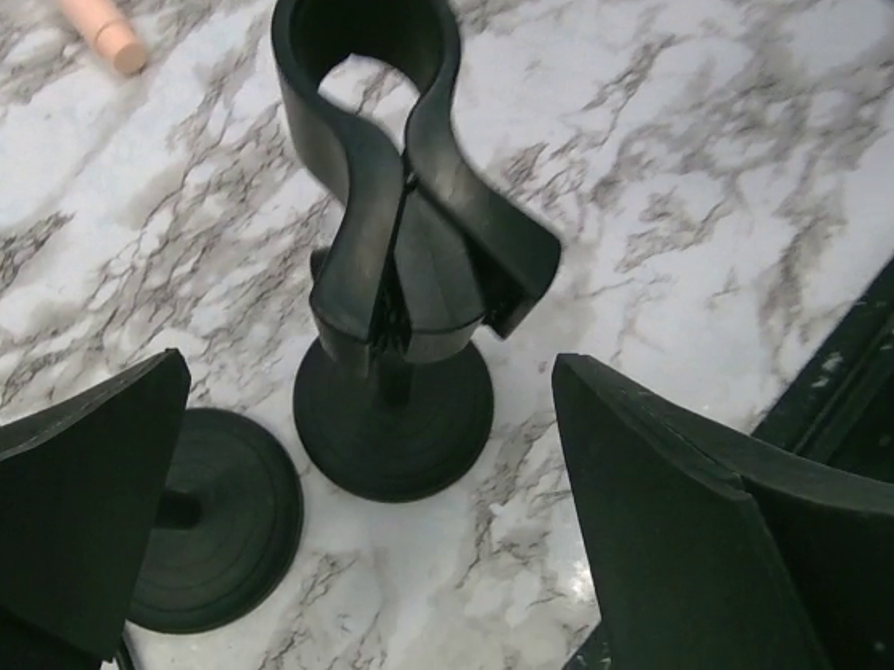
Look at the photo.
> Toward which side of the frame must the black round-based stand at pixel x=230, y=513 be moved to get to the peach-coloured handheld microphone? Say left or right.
left
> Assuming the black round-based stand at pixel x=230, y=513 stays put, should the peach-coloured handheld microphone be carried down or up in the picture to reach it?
down
